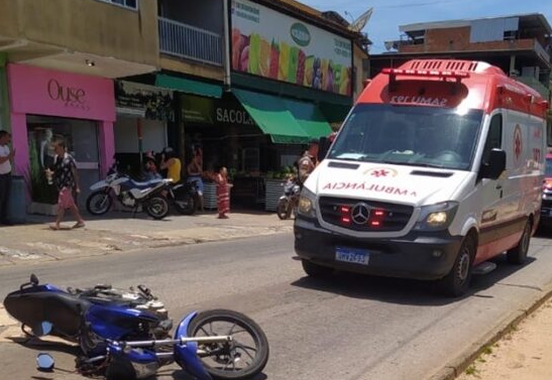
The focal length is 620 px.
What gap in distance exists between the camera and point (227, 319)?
480cm

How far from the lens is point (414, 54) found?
6072cm

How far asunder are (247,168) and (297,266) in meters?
16.9

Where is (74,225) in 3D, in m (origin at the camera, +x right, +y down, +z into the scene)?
(-4.31, 0.75, 13.14)

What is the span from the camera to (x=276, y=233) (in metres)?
14.9

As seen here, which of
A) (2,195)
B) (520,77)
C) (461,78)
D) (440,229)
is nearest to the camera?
(440,229)

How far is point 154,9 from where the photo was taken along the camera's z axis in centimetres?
1724

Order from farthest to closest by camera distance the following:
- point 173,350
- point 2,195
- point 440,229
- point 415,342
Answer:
point 2,195
point 440,229
point 415,342
point 173,350

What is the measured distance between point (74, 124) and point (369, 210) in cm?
1256

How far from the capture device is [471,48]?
59.2m

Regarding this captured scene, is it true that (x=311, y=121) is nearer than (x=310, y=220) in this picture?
No

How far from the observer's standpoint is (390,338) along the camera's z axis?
5.84 metres

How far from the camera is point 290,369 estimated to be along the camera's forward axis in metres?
4.88

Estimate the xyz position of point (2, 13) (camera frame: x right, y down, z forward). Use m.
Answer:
(-5.58, -3.60, 12.64)

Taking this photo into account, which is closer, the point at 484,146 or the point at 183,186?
the point at 484,146

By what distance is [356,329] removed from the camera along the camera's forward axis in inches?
239

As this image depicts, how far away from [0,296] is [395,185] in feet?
15.1

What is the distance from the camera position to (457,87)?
322 inches

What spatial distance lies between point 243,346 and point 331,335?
4.54 ft

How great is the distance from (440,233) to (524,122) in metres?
3.83

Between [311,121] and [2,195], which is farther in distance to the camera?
[311,121]

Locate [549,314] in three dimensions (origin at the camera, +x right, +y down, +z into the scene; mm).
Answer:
(3082, 1412, 7022)

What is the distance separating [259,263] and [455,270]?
3.43 meters
